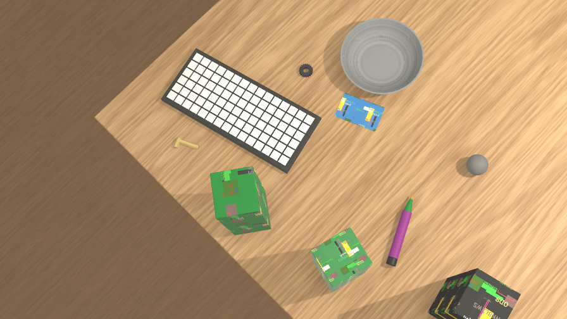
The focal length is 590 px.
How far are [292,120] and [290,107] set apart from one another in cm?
2.8

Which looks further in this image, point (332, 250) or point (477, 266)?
point (477, 266)

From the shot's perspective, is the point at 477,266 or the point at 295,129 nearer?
the point at 477,266

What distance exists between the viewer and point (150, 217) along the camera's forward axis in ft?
6.873

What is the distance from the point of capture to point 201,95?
46.81 inches

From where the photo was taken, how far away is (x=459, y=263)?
1081 mm

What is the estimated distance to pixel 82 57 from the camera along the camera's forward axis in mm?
2278

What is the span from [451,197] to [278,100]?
1.252 feet

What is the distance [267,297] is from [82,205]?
74.5 centimetres

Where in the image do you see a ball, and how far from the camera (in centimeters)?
[477,164], 108.7 centimeters

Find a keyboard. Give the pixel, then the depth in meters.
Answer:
(242, 110), 1.171 meters

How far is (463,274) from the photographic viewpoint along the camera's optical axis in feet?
3.072

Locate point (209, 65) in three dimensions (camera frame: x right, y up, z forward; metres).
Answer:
(-0.150, 0.192, 1.202)

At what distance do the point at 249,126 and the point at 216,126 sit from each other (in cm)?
6.6

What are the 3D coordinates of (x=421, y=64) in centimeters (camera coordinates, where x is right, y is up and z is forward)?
(26.9, 18.5, 114.6)

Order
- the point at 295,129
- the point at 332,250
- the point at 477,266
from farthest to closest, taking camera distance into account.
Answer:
the point at 295,129, the point at 477,266, the point at 332,250

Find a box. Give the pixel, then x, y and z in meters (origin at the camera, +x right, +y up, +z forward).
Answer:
(474, 297), at (0.274, -0.198, 0.846)

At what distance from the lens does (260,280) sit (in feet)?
3.608

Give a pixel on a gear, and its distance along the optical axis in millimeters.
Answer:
[304, 68], 1196 millimeters

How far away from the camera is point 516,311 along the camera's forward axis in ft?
3.455

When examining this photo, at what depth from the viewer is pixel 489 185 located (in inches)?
43.86
